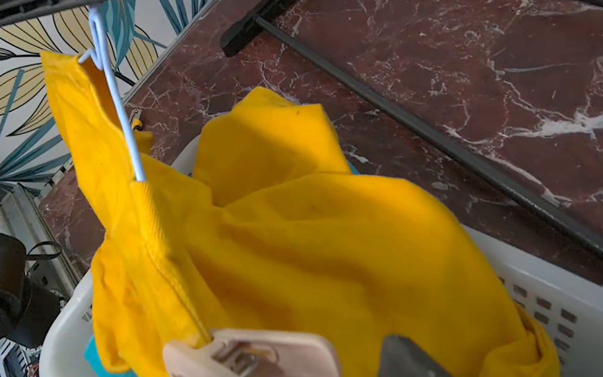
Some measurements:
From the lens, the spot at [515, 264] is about 278 millimeters away.
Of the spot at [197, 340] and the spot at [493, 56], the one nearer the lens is the spot at [197, 340].
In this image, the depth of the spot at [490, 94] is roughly 459 millimeters.
